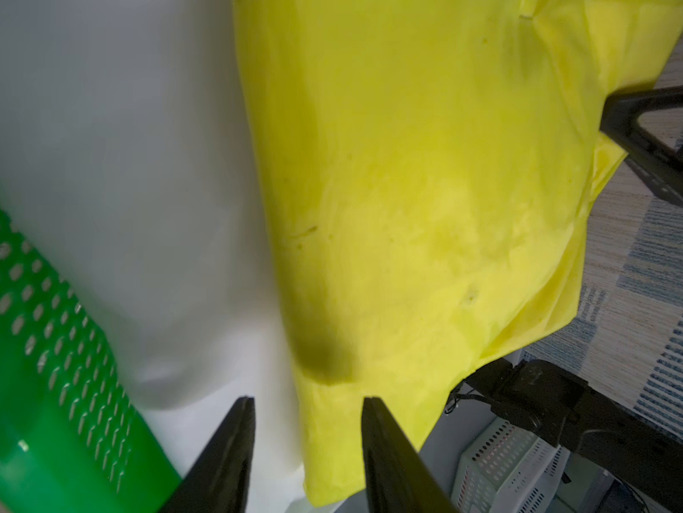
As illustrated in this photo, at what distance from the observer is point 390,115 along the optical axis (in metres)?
0.083

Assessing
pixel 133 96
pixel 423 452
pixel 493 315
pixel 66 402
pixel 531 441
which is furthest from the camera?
pixel 531 441

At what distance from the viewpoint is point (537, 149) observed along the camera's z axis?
131 millimetres

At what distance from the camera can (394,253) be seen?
98mm

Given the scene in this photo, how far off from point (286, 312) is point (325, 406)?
0.124ft

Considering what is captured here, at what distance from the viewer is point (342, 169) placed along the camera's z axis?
7.9 centimetres

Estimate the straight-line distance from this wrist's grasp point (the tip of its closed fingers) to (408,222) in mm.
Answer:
66

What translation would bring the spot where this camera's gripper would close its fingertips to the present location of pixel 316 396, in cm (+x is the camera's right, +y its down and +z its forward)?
(-0.1, -0.2, 0.6)

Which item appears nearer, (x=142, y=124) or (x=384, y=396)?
(x=142, y=124)

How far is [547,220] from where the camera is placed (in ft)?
0.466

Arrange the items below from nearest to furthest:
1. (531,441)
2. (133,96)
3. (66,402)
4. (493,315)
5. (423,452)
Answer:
1. (133,96)
2. (66,402)
3. (493,315)
4. (423,452)
5. (531,441)

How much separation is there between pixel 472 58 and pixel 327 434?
5.29 inches

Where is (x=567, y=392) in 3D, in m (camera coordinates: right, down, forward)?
(0.288, 0.163, 0.398)

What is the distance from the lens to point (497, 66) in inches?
4.23

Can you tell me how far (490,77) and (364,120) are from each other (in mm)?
58

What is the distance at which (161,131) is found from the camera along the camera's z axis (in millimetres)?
71

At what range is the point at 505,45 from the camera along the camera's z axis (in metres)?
0.110

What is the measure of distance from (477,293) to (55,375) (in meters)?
0.156

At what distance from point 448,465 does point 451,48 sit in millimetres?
751

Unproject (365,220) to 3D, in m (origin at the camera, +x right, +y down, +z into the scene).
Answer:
(0.007, -0.010, 0.088)

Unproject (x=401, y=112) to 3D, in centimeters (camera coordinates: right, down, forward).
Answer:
(1.7, -3.9, 8.5)

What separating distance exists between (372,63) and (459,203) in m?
0.054

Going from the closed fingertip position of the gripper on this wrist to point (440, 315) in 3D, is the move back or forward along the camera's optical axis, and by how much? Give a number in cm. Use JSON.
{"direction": "forward", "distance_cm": 2.3}

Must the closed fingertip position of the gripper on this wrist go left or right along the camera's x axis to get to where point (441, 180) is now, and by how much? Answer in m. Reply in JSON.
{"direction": "right", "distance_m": 0.042}

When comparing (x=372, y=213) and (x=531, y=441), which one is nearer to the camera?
(x=372, y=213)

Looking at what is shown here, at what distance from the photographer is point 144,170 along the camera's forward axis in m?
0.072

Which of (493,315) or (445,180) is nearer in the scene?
(445,180)
